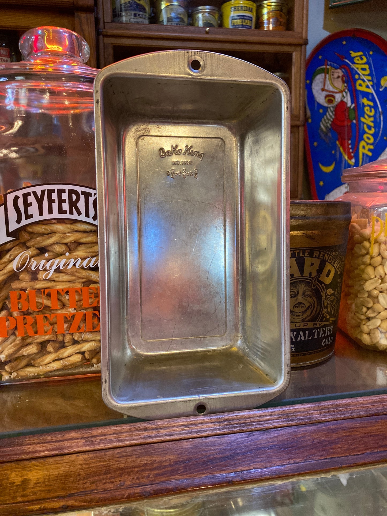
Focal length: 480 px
Input: From where this photo was taken, how far away is the metal loaf pan at (192,233)?
Options: 24 cm | 66 cm | 40 cm
Output: 40 cm
Input: Now find how far point (52,293) is from the metal loaf pan at (192,233).
Options: 50 cm | 25 cm | 12 cm
Output: 12 cm
Input: What's the camera's distance to point (52,293)?
Options: 18 cm | 35 cm
Output: 35 cm
Input: So how far away from us is point (200,211) in this picture?
Options: 40 cm | 94 cm | 62 cm | 144 cm
Output: 40 cm
Input: I'm wondering how far point (123,164) is from point (309,348).
Options: 21 cm | 31 cm | 48 cm
Output: 21 cm
Input: Give me the depth of point (123,164).
Options: 18 cm | 39 cm
Output: 39 cm
Input: Given 20 cm, is point (309,348) nearer the camera than that?
Options: No | Yes
Output: No
